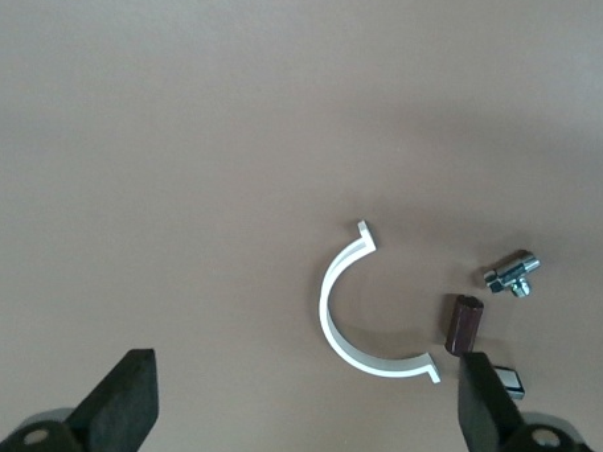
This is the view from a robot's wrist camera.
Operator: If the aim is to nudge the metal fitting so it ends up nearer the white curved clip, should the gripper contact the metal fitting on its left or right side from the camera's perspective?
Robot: Right.
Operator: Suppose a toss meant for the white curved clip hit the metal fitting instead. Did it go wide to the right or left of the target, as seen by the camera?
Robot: Right.
